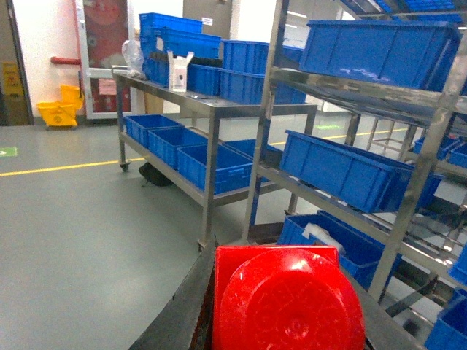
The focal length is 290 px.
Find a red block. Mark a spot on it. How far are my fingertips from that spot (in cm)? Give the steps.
Where the fingertips would meet: pixel (263, 248), depth ≈ 10.1 cm
Red block: pixel (288, 302), depth ≈ 6.3 cm
Forward = object depth − fingertip depth = 6.3 − 10.1 = -3.8 cm
Right of the fingertips ≈ 0.2 cm
Down from the fingertips ≈ 0.3 cm
Distance = √(forward² + right² + down²) = √((-3.8)² + 0.2² + 0.3²) = 3.8 cm
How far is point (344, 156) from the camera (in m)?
1.041
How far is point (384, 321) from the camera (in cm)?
6.7
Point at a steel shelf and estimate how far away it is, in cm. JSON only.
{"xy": [438, 138], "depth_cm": 74.4}
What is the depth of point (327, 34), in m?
1.023
